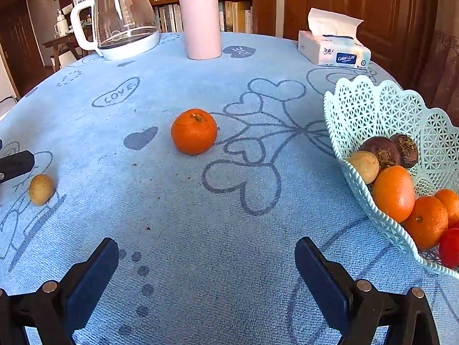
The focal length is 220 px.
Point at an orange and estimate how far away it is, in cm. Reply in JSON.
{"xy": [194, 130], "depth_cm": 17.1}
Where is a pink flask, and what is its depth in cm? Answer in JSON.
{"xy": [200, 13], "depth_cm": 28.4}
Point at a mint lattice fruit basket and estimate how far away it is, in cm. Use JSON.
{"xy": [361, 110], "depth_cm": 17.7}
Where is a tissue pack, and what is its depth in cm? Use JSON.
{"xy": [331, 42], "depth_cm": 28.5}
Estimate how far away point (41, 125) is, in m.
0.259
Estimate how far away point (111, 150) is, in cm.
20.4
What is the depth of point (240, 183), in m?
0.165
